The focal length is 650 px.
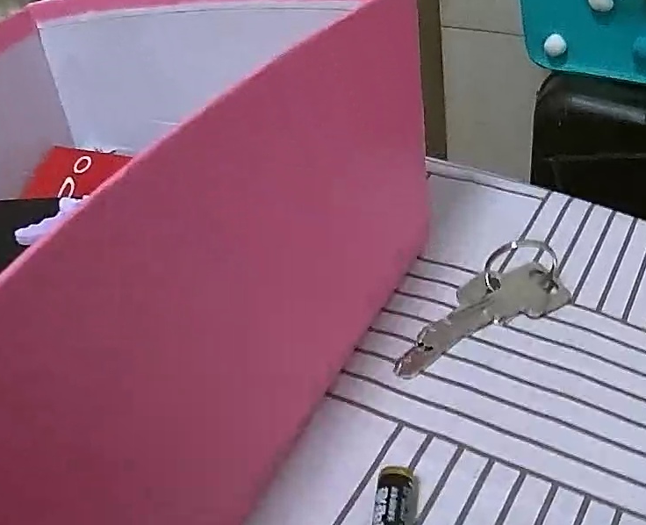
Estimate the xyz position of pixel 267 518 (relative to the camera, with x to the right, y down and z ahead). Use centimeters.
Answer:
(-1.7, 7.2, 17.7)

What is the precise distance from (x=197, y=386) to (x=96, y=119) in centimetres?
22.1

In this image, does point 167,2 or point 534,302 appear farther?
point 167,2

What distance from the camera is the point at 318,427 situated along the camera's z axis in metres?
0.20

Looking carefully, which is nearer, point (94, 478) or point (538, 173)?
point (94, 478)

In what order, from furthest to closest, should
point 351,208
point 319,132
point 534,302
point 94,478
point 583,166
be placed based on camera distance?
point 583,166 → point 534,302 → point 351,208 → point 319,132 → point 94,478

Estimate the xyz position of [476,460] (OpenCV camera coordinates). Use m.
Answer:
(0.045, 0.058, 0.183)

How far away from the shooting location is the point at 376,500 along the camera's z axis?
16.8cm

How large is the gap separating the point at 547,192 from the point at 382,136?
0.388 ft

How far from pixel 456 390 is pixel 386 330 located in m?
0.04

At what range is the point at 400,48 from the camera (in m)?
0.20

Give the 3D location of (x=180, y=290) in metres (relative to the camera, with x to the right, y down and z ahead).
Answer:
(-0.029, 0.005, 0.132)

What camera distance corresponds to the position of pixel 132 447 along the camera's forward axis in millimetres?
127

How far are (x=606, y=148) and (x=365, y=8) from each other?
1.947 feet

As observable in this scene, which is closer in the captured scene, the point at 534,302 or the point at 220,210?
the point at 220,210

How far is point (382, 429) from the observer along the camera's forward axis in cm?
19.7

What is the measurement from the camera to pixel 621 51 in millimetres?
665

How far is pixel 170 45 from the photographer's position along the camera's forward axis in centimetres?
27.0

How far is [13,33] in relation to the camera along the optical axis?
11.42 inches

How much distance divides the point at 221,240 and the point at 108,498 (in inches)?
2.32

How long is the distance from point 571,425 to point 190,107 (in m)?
0.20

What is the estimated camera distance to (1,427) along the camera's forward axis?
0.312 ft

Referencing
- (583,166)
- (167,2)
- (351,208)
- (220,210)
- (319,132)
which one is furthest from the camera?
(583,166)
